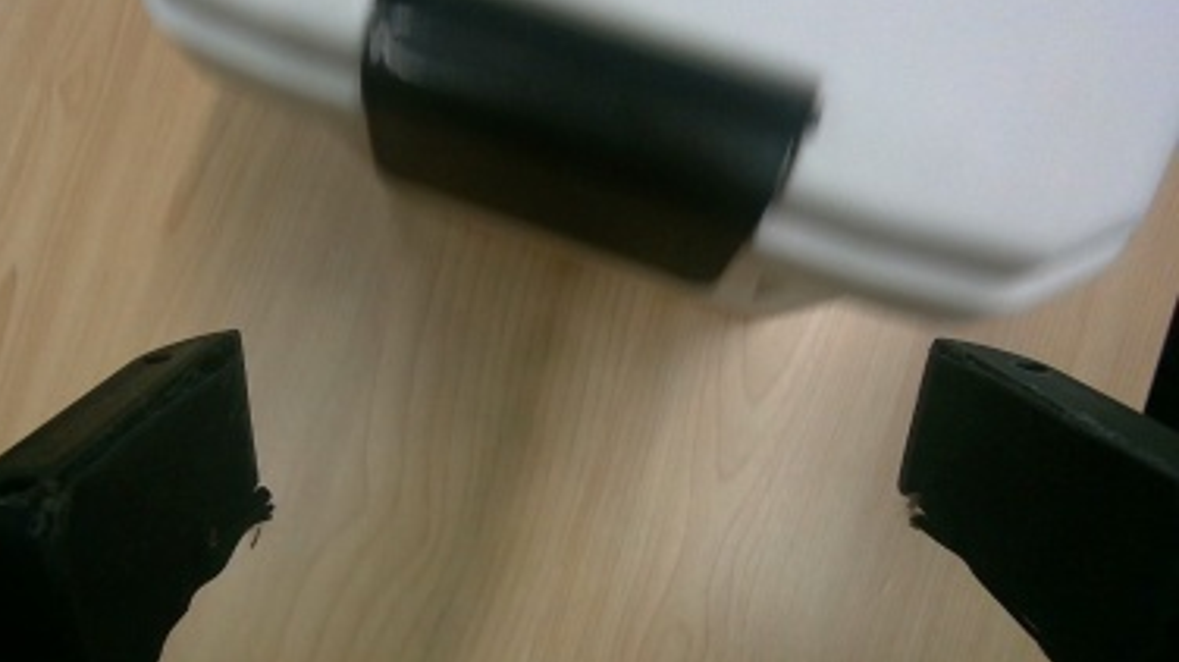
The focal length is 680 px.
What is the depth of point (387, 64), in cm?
10.4
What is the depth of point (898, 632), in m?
0.229
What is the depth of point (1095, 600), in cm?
6.8
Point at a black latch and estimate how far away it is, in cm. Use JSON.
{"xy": [578, 127], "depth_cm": 10.2}
